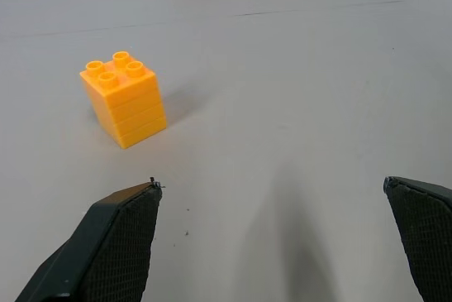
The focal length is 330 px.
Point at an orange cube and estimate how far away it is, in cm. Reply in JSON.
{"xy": [122, 98], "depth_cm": 17.6}
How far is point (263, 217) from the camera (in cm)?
15.7
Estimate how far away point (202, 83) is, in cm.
24.2
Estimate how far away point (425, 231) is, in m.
0.080
